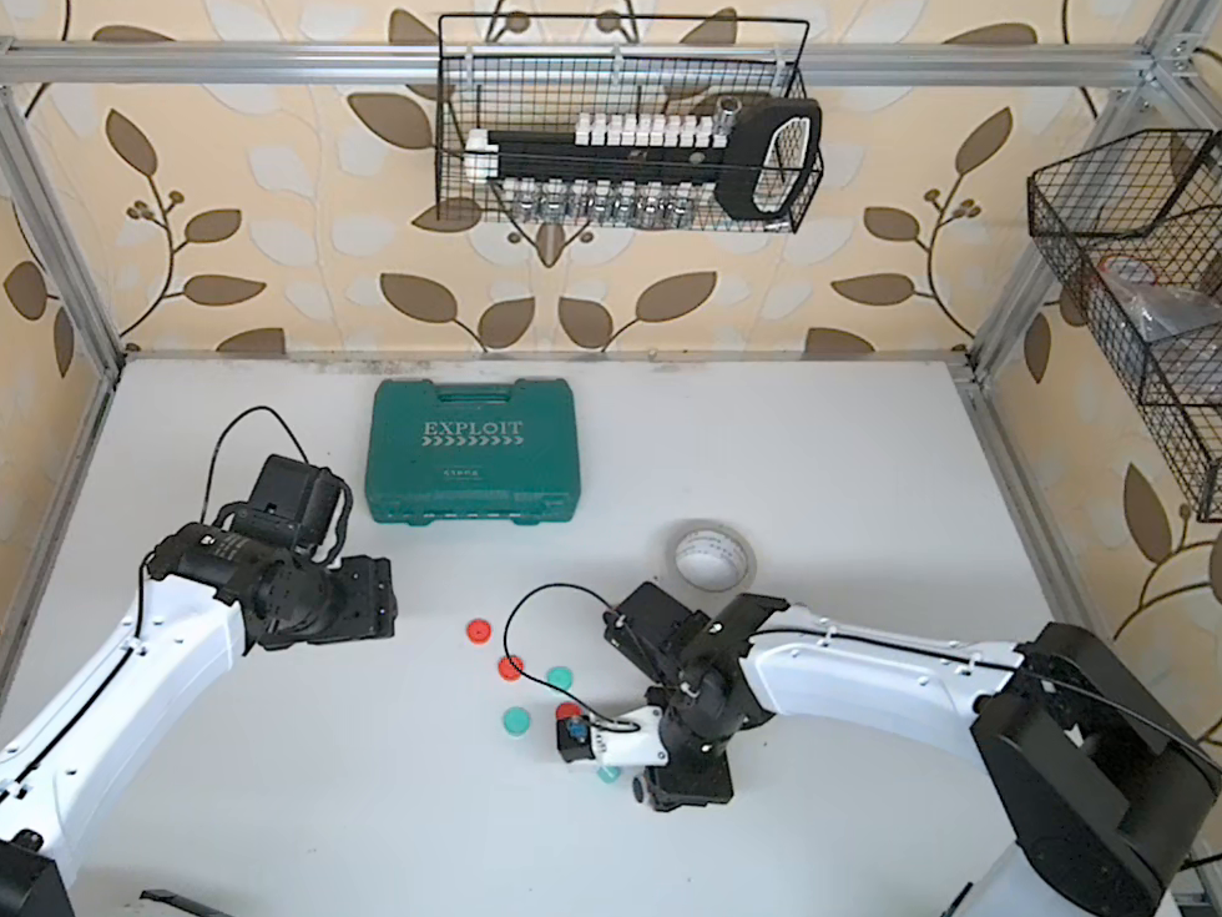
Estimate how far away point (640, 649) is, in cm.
73.6
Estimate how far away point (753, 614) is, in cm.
66.8
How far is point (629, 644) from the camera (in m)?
0.76
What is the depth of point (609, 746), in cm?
79.7
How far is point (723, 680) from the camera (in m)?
0.65
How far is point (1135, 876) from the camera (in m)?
0.45
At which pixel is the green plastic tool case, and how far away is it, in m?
(510, 453), 1.075 m
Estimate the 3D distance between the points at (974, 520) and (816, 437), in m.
0.20
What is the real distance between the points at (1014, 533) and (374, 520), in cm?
73.6
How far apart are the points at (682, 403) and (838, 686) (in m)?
0.62
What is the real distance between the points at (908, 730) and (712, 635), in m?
0.16
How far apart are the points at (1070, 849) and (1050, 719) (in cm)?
6.5
